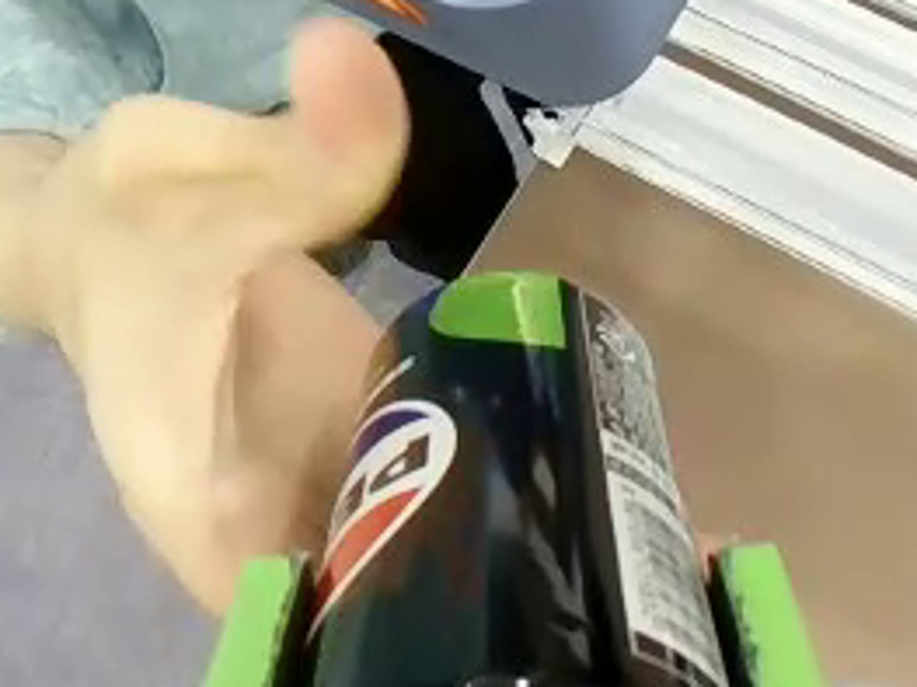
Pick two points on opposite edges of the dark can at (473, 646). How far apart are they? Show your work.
Actual size: about 4.3 cm
Edge pixels: (312, 646), (720, 646)
Size in pixels = 720 - 312 = 408 px
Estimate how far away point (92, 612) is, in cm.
162.3
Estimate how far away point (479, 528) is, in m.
0.131
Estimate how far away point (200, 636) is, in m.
1.575
